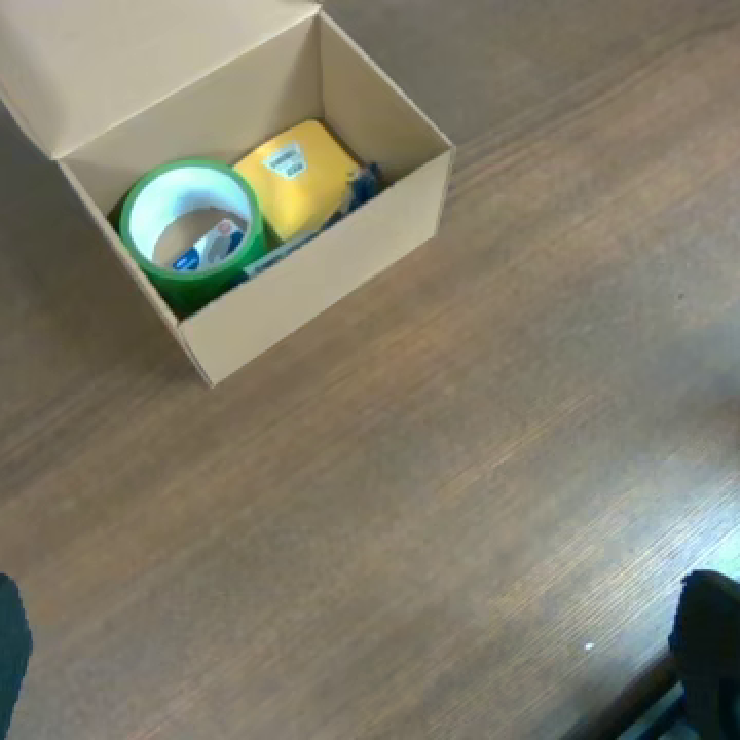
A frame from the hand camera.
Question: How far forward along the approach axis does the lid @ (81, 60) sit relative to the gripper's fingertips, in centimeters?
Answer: 35.9 centimeters.

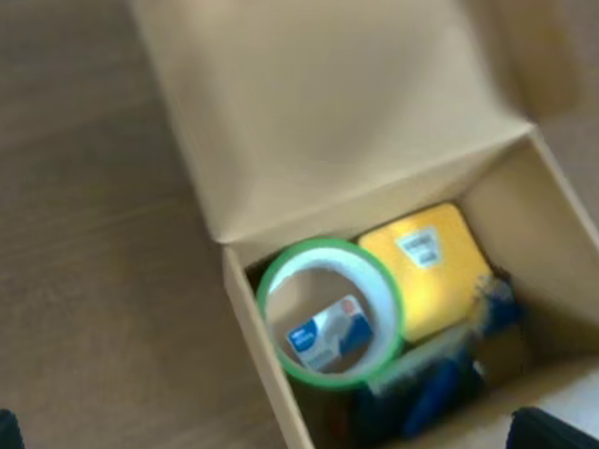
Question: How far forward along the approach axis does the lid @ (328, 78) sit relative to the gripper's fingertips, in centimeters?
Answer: 21.0 centimeters.

